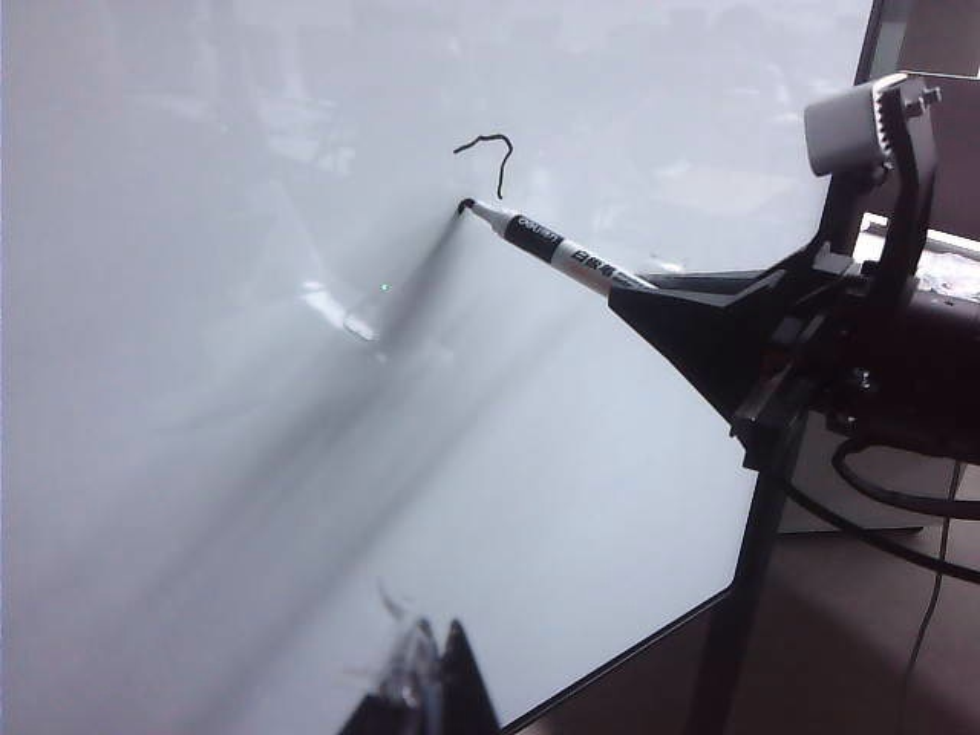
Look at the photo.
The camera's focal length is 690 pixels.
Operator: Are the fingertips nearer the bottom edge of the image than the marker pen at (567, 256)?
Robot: Yes.
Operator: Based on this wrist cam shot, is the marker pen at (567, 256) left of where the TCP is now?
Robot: no
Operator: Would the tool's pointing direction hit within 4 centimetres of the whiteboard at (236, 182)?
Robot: no
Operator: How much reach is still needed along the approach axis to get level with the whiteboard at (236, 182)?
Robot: The whiteboard at (236, 182) is 20.6 centimetres ahead.
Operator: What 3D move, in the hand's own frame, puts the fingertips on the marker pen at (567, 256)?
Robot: It's 3.7 centimetres right, 3.1 centimetres down and 24.3 centimetres forward.
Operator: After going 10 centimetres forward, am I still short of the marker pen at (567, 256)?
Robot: yes
